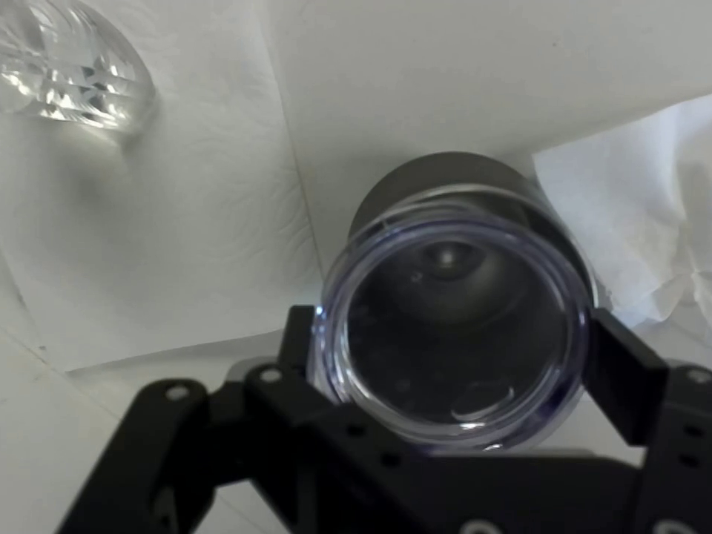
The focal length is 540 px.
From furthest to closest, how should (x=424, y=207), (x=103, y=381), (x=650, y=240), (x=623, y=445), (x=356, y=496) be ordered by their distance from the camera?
(x=103, y=381)
(x=623, y=445)
(x=650, y=240)
(x=424, y=207)
(x=356, y=496)

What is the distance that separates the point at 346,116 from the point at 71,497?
23.6 centimetres

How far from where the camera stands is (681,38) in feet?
0.784

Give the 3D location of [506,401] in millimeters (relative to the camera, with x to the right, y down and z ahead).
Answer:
(48, 43, 174)

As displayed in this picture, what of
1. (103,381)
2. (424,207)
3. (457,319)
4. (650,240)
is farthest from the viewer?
(103,381)

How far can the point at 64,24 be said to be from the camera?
221 millimetres

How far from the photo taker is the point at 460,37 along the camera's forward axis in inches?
9.82

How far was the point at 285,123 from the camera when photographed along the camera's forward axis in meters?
0.269

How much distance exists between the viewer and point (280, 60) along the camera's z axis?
0.863 feet

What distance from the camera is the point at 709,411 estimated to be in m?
0.100

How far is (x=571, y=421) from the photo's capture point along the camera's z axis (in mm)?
293

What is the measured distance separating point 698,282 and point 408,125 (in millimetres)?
156

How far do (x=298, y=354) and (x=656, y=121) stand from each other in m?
0.201

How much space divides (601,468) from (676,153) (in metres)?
0.204

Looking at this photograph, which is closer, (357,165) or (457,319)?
(457,319)

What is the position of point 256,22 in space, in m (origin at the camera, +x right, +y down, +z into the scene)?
(-0.048, -0.116, 0.258)

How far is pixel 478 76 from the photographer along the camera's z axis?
253 mm

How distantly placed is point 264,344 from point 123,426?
207 millimetres

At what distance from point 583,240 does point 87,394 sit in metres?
0.295

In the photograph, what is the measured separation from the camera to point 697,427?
9.5cm

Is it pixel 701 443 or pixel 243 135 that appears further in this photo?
pixel 243 135

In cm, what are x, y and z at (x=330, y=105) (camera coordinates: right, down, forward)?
(-1.3, -7.9, 26.5)

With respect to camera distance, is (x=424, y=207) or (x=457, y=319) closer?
(x=424, y=207)
